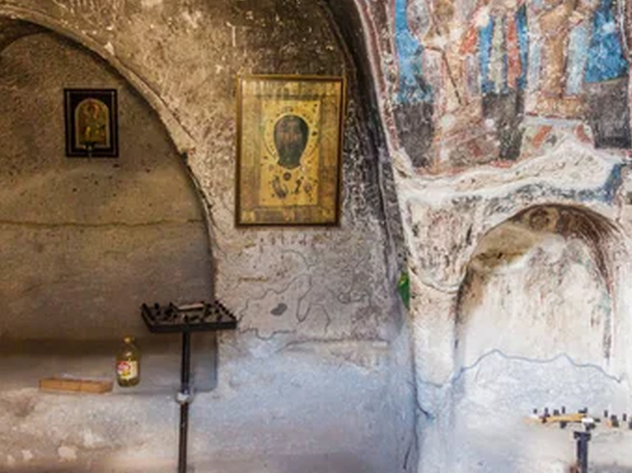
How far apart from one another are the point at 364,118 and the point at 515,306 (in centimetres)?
127

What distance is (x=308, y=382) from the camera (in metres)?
5.21

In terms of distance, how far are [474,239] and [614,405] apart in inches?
41.1

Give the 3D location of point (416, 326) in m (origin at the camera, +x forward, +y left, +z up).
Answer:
(4.32, -0.45, -0.40)

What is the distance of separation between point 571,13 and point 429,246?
1.13 m

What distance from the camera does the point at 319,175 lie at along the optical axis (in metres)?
5.14

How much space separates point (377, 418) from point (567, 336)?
1179mm

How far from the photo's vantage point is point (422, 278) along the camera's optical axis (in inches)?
167

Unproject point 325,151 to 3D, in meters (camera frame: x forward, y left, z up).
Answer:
(5.11, -0.05, 0.45)

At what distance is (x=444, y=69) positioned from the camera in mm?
3905

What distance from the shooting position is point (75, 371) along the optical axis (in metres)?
5.33

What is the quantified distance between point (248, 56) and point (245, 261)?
1.08 meters

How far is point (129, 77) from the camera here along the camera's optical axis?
4.83m

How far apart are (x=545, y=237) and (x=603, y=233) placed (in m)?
0.28

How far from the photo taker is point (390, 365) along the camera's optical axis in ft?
17.0

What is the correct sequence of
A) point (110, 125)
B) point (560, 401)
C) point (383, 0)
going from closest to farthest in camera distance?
point (383, 0) → point (560, 401) → point (110, 125)

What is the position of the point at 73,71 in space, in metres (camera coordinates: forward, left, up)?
(5.93, 1.51, 1.03)

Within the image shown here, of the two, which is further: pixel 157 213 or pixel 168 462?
pixel 157 213

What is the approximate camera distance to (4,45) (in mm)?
5720

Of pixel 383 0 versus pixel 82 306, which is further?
pixel 82 306

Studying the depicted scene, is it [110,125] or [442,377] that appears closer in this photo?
[442,377]

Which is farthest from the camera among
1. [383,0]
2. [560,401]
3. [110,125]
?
[110,125]

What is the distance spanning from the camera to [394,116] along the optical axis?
4.02m
